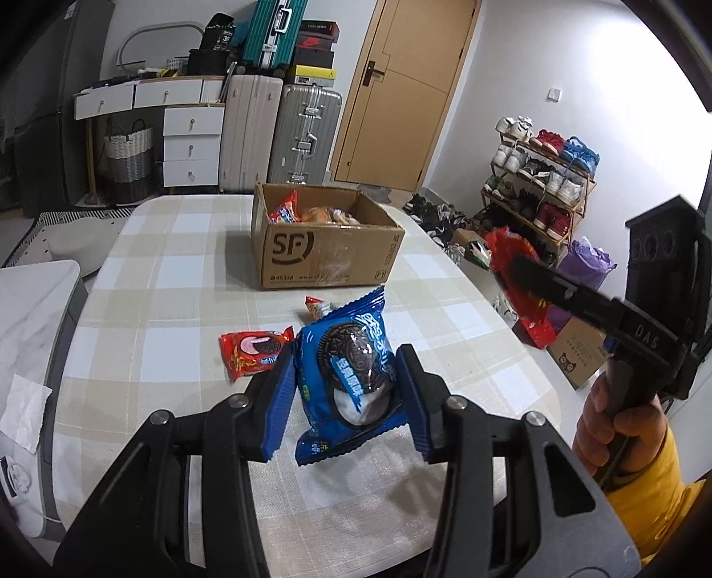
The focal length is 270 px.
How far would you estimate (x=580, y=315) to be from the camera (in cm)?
11.8

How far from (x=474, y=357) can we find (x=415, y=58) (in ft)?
9.169

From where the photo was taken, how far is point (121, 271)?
1.116 ft

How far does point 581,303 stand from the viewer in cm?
11.8

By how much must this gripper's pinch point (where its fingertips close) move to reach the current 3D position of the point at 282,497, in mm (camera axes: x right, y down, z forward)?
(-64, 170, 60)

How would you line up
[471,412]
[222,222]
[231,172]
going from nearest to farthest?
[471,412] → [222,222] → [231,172]

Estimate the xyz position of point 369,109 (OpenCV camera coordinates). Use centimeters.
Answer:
(17.3, -160.6, 221.8)

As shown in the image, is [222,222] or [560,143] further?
[560,143]

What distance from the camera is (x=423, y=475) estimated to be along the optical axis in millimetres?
237

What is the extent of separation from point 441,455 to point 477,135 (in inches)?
119.68

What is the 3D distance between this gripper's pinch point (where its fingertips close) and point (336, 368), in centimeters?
2.1

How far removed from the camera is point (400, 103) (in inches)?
89.54

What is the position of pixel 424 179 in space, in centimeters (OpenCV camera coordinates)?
(87.0, -118.4, 301.6)

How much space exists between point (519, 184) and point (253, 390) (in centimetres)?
235.9

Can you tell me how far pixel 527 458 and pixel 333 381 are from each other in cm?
8.1

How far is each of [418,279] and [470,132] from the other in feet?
8.830

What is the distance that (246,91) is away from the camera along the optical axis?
1316mm

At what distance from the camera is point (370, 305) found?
12.9cm

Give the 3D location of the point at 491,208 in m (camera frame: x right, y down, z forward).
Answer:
(1.194, -0.601, 2.046)

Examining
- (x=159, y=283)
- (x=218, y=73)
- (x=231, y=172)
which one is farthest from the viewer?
(x=231, y=172)

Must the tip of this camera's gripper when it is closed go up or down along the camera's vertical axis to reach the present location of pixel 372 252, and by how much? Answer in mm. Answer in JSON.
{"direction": "up", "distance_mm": 78}

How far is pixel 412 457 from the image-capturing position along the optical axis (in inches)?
9.96

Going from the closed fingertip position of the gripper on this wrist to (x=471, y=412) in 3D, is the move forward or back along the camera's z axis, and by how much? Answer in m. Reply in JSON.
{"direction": "back", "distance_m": 0.062}

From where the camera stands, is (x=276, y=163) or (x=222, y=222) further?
(x=276, y=163)

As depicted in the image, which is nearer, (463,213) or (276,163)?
(276,163)

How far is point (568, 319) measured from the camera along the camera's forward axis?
133.0cm

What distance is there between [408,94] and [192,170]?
2.098 metres
